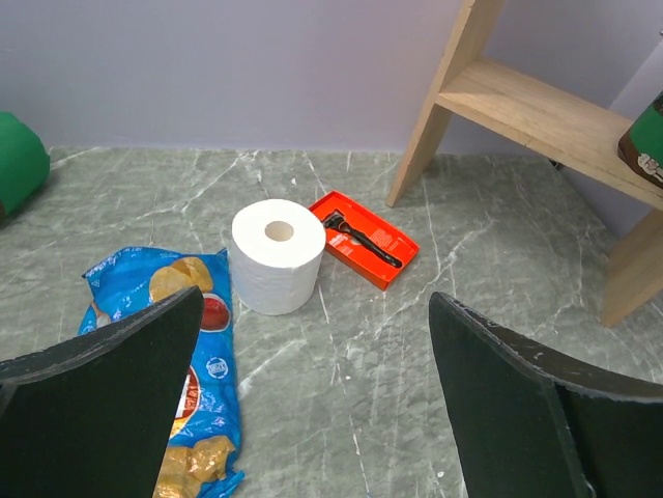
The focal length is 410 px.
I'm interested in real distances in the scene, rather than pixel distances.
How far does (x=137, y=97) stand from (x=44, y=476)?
67.6 cm

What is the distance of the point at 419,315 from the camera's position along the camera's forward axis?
1.853 feet

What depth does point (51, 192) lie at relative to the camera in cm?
58.9

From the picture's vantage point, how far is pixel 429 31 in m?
0.660

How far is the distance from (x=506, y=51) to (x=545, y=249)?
1.141 feet

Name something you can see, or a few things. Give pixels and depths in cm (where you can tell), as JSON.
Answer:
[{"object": "blue chips bag", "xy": [197, 353]}, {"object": "orange tray", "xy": [368, 239], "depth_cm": 62.2}]

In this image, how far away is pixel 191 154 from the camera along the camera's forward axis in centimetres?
70.1

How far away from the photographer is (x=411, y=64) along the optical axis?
0.697 meters

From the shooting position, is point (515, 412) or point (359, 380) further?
point (359, 380)

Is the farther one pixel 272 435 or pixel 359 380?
pixel 359 380

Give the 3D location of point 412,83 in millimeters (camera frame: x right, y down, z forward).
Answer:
(149, -302, 726)

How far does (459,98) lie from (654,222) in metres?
0.386

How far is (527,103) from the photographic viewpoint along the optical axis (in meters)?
0.578

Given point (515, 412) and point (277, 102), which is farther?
point (277, 102)

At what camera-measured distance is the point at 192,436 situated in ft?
1.263

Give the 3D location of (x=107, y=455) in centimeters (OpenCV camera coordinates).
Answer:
(-4.9, 4.5, 8.8)

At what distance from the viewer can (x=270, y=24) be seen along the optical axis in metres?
0.596

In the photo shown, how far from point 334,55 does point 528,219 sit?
0.458m
